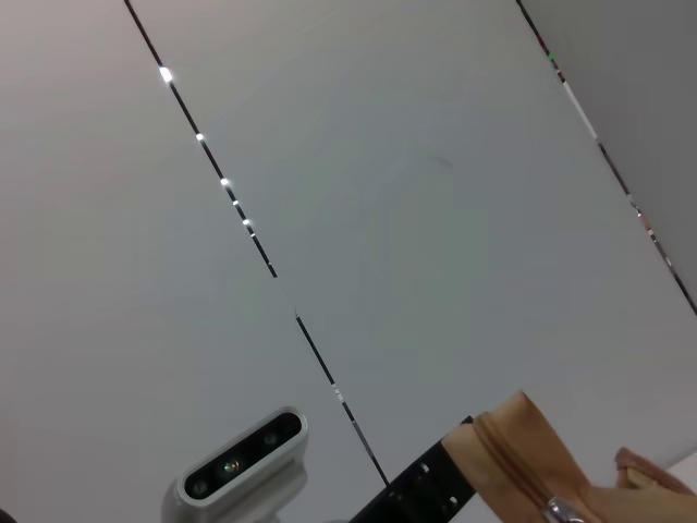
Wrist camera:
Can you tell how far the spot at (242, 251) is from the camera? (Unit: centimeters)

76.2cm

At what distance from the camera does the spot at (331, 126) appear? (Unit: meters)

0.777m

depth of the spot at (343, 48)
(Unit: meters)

0.784m

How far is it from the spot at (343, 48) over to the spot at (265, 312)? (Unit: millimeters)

324mm

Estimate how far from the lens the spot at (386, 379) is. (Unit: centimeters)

76.3cm

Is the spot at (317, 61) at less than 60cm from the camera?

no

